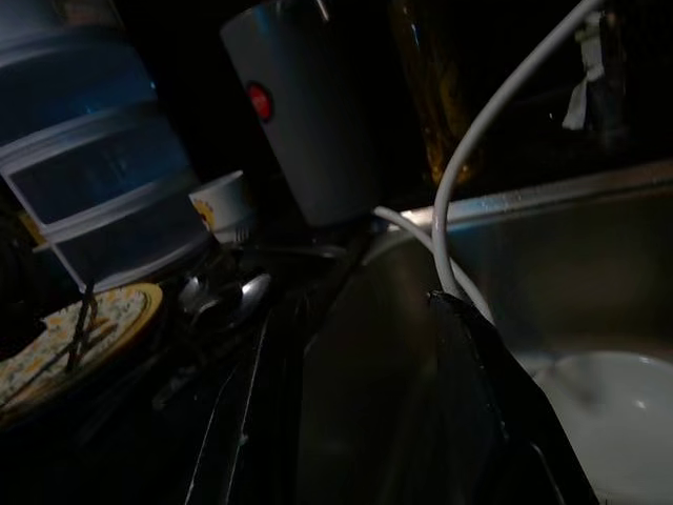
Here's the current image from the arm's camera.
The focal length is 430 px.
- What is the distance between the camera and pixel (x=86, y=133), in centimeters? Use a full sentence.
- Pixel (x=86, y=133) is at a depth of 51.3 centimeters.
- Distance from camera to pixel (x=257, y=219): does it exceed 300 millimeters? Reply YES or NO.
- YES
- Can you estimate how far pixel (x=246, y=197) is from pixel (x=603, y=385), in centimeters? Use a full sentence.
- The Euclidean distance from pixel (x=603, y=385) to pixel (x=246, y=197) measures 45.8 centimeters.
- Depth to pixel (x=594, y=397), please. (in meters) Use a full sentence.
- Measured from the camera, pixel (x=594, y=397) is 0.386 meters away.
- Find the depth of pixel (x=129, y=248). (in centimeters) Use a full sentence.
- The range from the camera to pixel (x=129, y=248) is 58.2 centimeters.
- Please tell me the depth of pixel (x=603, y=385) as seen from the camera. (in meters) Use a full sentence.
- From the viewpoint of this photo, pixel (x=603, y=385) is 0.388 meters away.
